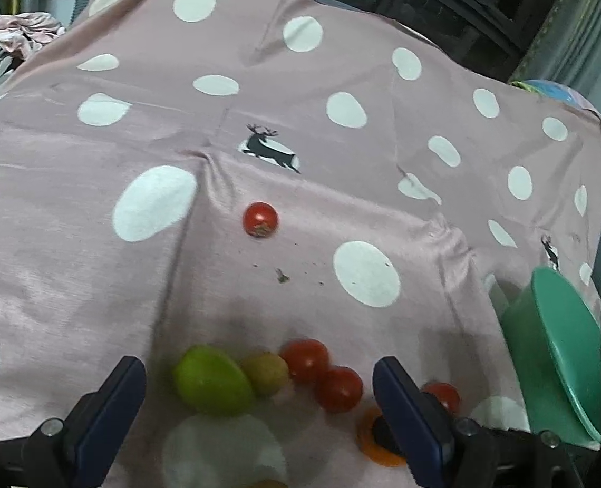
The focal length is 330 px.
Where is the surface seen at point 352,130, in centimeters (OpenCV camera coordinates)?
(7.8, -16.6, 45.1)

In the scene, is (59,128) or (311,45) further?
(311,45)

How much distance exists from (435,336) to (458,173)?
0.365 metres

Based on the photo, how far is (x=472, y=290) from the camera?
283 mm

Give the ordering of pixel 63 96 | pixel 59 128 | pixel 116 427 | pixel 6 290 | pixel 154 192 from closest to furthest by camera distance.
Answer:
pixel 116 427
pixel 6 290
pixel 154 192
pixel 59 128
pixel 63 96

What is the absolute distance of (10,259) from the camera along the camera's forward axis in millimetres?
153

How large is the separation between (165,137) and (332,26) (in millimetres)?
387

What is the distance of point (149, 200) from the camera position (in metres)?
0.216

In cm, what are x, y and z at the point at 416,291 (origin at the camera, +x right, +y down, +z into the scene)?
(10.9, 4.2, 28.6)

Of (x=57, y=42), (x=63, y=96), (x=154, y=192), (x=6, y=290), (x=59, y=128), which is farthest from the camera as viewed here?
(x=57, y=42)

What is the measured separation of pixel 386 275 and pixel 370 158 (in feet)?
0.659

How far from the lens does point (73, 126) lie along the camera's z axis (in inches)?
10.27

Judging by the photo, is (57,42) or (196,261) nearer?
(196,261)

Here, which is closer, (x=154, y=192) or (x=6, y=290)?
(x=6, y=290)

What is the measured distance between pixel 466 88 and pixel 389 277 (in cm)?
52.0

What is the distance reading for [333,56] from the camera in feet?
1.585

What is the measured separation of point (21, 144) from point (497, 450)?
15.16 inches

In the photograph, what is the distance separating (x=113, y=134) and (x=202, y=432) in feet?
0.923

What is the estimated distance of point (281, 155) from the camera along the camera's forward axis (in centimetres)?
35.3

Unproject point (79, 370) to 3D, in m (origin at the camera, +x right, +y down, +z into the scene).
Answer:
(-0.114, 0.065, 0.130)

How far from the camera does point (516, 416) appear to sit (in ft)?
0.614

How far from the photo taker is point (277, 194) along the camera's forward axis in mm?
274

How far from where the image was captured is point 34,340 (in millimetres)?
132
